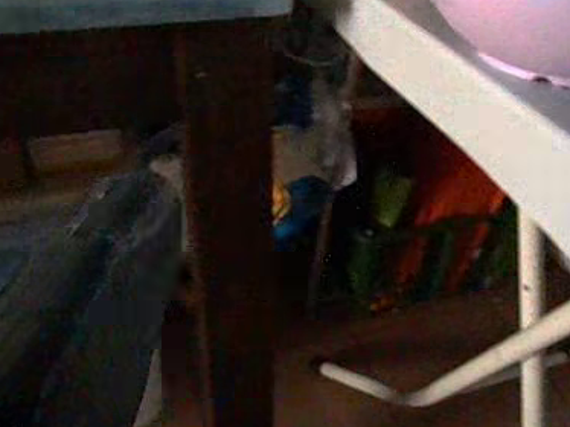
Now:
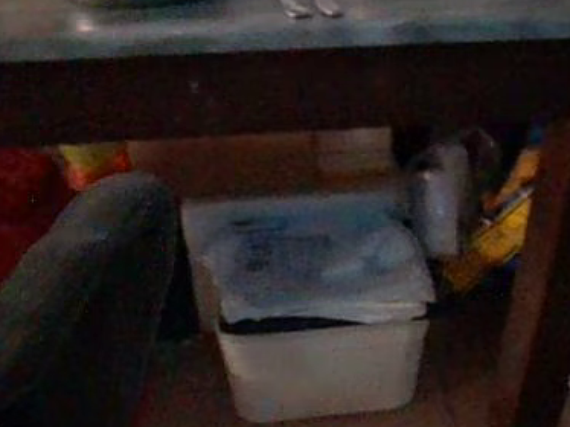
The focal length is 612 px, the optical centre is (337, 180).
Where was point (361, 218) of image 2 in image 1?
hidden
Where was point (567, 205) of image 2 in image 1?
[195, 226]
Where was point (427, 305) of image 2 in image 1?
hidden
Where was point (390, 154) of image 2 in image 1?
[116, 141]
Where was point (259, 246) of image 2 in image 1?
out of view
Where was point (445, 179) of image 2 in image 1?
[173, 168]
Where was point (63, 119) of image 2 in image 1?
out of view
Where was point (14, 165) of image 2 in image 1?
out of view
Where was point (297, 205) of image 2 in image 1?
out of view
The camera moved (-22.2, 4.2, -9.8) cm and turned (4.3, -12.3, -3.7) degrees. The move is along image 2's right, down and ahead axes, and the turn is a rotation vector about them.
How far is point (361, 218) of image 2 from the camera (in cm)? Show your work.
In image 1: hidden, so can't triangulate
Depth ~ 101.9 cm
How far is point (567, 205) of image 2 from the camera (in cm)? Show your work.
In image 1: (195, 226)
Lens distortion: small
Without the rotation = (195, 226) rotated by (-4.3, 12.3, 3.7) degrees = (324, 266)
Disparity in x = 324 - 567 = -243 px
Pixels from centre = 324 - 337 = -13 px
Depth = (focal length * move right - pixels from centre * move ahead) / disparity = (612 * (-22.2) - (-13) * (-9.8)) / (-243) = (-13586.4 - 127.4) / (-243) = -13713.8 / (-243) = 56.4 cm
